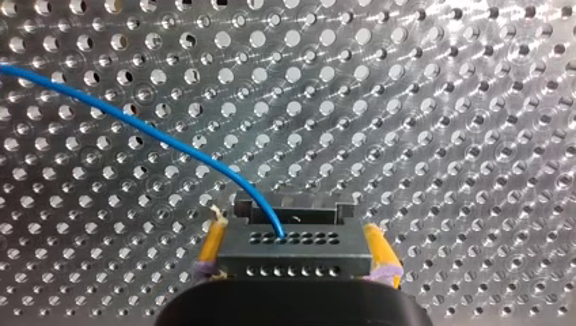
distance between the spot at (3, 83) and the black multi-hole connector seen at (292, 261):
22.9 centimetres
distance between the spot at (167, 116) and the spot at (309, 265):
16.6 centimetres
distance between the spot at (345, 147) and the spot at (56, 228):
20.3 centimetres
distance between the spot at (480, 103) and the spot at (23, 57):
27.0 centimetres
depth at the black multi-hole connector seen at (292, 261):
12.0 centimetres
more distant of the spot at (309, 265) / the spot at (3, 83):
the spot at (3, 83)
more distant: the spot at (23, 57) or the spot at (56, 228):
the spot at (56, 228)
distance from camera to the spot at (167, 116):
25.0 centimetres
